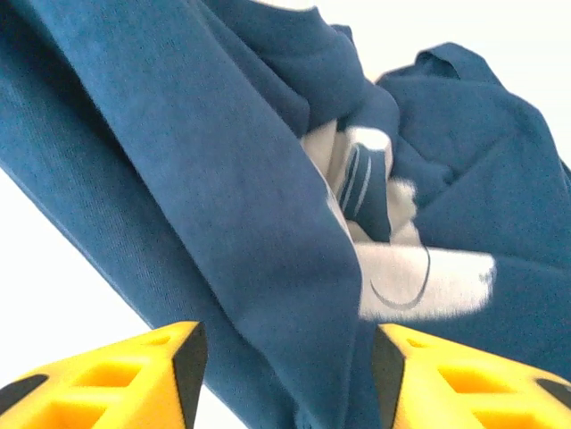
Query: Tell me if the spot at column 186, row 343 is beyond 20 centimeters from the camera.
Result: no
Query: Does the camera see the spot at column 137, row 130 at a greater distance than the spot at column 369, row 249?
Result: no
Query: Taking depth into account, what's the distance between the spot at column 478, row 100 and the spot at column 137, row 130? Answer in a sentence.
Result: The straight-line distance between the spot at column 478, row 100 and the spot at column 137, row 130 is 24.8 centimeters.
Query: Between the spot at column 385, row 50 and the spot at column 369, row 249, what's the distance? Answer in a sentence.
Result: Going straight from the spot at column 385, row 50 to the spot at column 369, row 249 covers 21.3 centimeters.
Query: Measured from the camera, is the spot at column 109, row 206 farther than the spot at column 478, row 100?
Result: no
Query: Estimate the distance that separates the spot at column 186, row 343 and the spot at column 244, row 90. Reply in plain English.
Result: Straight-line distance, the spot at column 186, row 343 to the spot at column 244, row 90: 7.9 centimeters.
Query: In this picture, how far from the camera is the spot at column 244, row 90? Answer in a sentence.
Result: The distance from the camera to the spot at column 244, row 90 is 11.5 centimeters.
